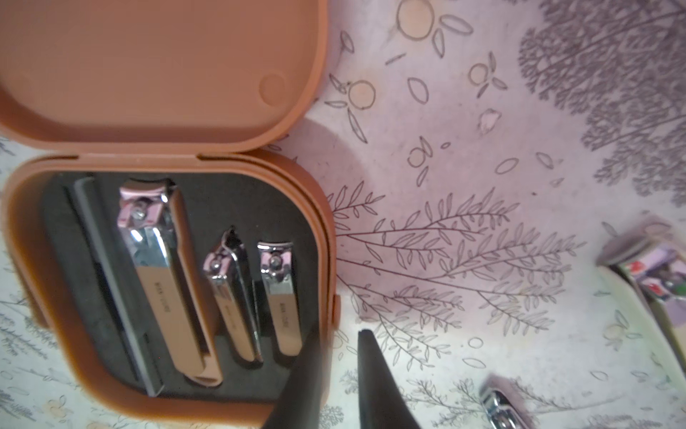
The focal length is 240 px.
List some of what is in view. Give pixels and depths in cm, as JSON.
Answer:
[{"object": "flat grey file", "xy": [119, 287], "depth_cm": 8.9}]

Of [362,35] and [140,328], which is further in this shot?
[140,328]

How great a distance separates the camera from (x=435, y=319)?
0.103m

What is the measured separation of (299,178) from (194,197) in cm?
3.6

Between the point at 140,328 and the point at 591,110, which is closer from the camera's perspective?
the point at 591,110

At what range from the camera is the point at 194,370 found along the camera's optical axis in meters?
0.102

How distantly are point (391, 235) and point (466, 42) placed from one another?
2.42 inches

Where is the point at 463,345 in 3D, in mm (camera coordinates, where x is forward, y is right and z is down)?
(107, 56, 56)

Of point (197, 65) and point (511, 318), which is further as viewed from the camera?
point (511, 318)

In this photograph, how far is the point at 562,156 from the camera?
80 mm

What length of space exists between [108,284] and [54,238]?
0.070 ft

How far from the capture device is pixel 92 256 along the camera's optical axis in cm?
8.4

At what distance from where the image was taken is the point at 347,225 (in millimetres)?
92

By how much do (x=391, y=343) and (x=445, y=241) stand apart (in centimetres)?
5.1

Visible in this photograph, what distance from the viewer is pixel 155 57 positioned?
0.071 metres

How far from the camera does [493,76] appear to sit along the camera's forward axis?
7.4 cm

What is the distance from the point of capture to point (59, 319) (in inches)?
3.53

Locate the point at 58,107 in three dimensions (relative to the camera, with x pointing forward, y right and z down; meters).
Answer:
(0.075, -0.088, -0.030)
